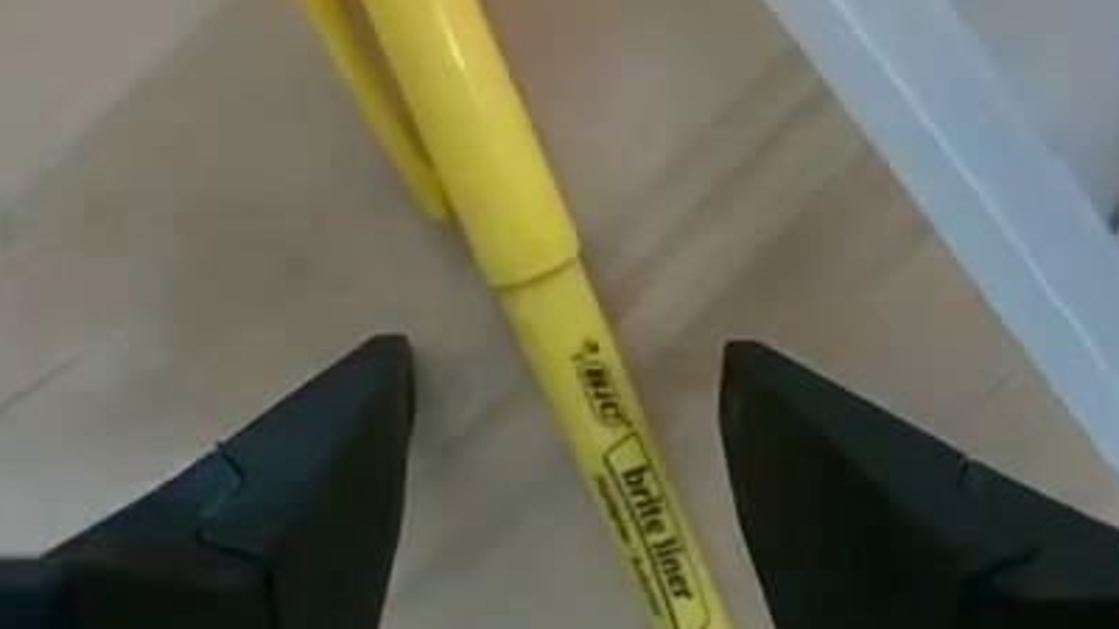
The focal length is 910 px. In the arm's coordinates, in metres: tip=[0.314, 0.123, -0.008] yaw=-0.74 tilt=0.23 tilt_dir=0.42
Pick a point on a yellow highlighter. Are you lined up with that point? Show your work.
Yellow highlighter: pixel (462, 88)
Where the gripper would land: (575, 389)
Error right in the picture ≈ -0.015 m
Error up in the picture ≈ 0.035 m
Picture right, in the arm's axes = (cos(yaw), sin(yaw)) = (cos(-0.74), sin(-0.74)) = (0.738, -0.674)
Picture up, in the arm's axes = (-sin(yaw), cos(yaw)) = (0.674, 0.738)
Move = error right × picture right + error up × picture up = -0.015 × (0.738, -0.674) + 0.035 × (0.674, 0.738) = (0.013, 0.036) m
Target = tip + move = (0.314, 0.123) + (0.013, 0.036) = (0.327, 0.159) m
Distance to move = √(0.013² + 0.036²) = 0.038 m
Lined up (within 0.02 m)? 0.038 ≥ 0.02, so no
